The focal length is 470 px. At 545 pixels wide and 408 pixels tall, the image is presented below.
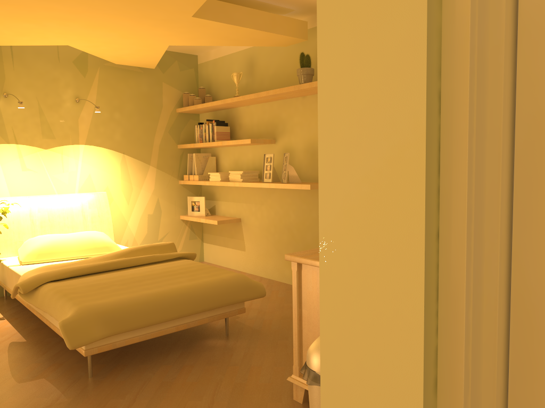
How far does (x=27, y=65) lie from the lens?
427 cm

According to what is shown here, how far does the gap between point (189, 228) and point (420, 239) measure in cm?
454

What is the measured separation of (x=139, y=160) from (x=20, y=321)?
2.05 metres

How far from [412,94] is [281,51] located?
344 cm

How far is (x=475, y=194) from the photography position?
1097mm

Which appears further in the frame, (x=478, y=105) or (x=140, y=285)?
(x=140, y=285)

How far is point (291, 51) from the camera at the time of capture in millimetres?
4242

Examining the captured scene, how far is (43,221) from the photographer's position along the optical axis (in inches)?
168

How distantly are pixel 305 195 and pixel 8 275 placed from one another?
98.8 inches

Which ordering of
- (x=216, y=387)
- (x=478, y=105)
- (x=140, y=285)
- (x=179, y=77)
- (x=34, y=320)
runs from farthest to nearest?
1. (x=179, y=77)
2. (x=34, y=320)
3. (x=140, y=285)
4. (x=216, y=387)
5. (x=478, y=105)

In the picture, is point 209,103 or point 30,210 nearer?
point 30,210

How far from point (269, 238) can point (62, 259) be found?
187 centimetres

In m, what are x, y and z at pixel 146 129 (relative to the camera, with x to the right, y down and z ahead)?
(-1.35, -0.79, 5.05)

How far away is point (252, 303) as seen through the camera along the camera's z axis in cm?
389

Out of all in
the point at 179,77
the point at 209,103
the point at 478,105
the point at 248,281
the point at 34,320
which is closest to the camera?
the point at 478,105

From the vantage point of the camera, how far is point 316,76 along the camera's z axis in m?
4.04

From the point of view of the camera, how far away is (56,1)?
2.86m

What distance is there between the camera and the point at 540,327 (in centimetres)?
110

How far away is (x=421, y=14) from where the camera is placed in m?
1.07

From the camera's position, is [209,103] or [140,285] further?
[209,103]

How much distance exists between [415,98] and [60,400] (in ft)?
7.27

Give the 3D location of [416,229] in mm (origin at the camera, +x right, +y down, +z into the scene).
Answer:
(342, 60, 1117)

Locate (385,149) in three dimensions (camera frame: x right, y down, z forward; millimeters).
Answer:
(280, -135, 1169)
